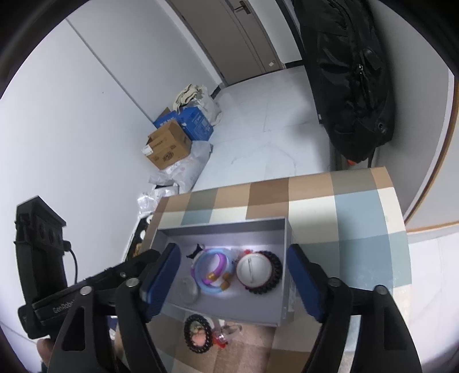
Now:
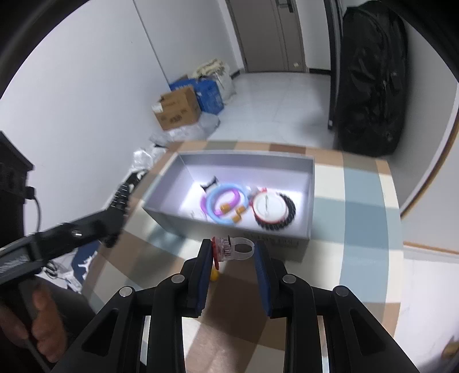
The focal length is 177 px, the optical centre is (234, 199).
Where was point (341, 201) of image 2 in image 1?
[335, 242]
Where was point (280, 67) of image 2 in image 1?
[257, 71]
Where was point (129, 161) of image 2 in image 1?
[135, 209]
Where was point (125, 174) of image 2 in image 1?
[135, 221]
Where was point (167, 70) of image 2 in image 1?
[147, 110]
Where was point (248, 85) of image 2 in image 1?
[231, 98]
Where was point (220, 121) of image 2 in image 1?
[213, 146]
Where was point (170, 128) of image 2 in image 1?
[165, 166]
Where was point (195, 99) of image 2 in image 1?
[181, 131]
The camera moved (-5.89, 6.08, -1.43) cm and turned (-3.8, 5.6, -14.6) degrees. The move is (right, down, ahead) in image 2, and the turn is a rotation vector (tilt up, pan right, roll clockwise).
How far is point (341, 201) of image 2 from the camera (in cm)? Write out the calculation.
In image 1: (335, 242)
Lens distortion: too large to triangulate
Depth ≈ 20.3 cm
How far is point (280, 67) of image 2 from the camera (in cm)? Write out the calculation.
In image 1: (257, 71)
Lens distortion: too large to triangulate
Depth ≈ 182.5 cm
